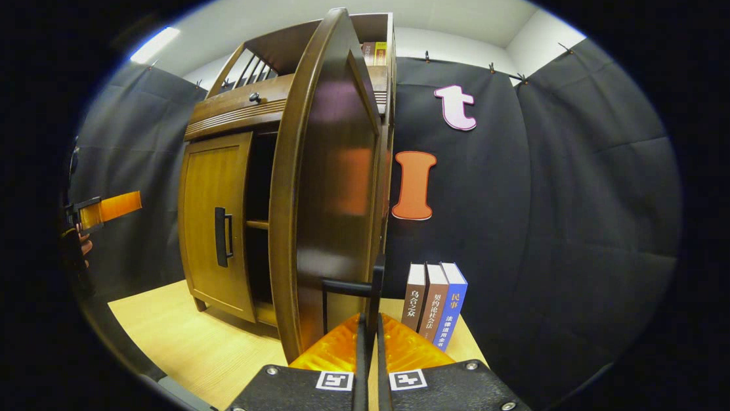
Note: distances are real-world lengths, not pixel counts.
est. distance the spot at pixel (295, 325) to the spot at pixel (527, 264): 41 inches
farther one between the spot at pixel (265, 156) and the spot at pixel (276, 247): the spot at pixel (265, 156)
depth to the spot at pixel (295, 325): 4 inches
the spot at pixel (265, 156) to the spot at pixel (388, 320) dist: 20 inches
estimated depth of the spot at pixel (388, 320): 5 inches
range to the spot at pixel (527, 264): 29 inches
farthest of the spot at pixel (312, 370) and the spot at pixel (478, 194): the spot at pixel (478, 194)
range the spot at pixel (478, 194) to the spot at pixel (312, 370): 37 inches
